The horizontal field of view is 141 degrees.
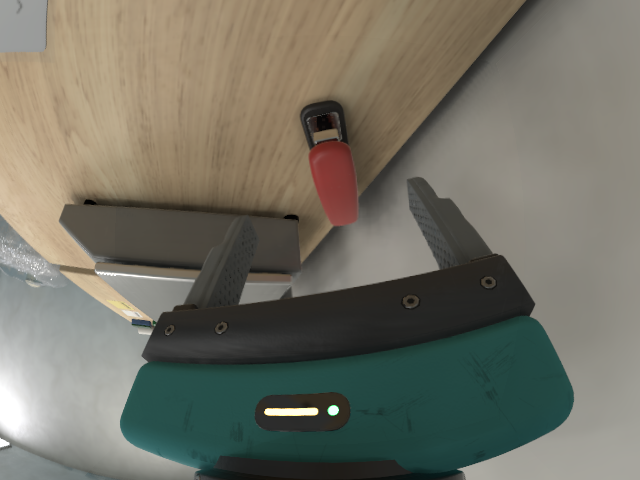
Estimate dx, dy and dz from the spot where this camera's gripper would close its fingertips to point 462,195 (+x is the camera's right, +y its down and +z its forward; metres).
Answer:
(0.114, -0.020, 0.042)

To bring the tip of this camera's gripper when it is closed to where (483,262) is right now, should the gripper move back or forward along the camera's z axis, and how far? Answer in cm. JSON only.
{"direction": "back", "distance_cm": 9.2}

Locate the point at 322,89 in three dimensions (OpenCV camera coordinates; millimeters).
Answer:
(2, -121, 185)

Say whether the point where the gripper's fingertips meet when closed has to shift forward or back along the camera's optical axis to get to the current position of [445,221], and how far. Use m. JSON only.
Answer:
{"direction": "back", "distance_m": 0.054}

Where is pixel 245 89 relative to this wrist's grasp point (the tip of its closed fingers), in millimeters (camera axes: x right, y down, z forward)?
(-64, -101, 24)

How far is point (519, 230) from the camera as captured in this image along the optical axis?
0.470ft

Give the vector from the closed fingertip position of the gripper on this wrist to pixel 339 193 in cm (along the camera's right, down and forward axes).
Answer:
(1.2, -2.2, 6.8)

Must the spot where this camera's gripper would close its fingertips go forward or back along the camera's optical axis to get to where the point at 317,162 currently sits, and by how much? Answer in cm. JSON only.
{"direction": "forward", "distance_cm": 3.3}

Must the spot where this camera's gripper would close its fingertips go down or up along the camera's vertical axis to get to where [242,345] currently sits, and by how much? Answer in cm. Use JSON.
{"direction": "down", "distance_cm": 4.4}

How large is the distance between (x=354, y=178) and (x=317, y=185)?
3.1 cm

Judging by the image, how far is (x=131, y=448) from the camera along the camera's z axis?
1.754 metres

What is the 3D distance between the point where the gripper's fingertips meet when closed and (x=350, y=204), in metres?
0.095

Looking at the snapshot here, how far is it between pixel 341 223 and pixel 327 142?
0.128 meters

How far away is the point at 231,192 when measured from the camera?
0.291 meters

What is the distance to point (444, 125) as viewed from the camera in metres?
0.212

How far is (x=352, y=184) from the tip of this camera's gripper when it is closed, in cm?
7.0

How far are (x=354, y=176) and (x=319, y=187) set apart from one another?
30 mm

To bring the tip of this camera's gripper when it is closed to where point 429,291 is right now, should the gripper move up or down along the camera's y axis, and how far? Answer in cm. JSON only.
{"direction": "down", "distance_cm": 3.0}

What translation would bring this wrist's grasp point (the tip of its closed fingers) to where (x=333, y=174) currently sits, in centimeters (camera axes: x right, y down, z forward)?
(0.5, -3.3, 4.4)

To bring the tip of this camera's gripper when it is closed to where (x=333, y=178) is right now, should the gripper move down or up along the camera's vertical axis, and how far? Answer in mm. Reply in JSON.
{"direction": "up", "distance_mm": 31}
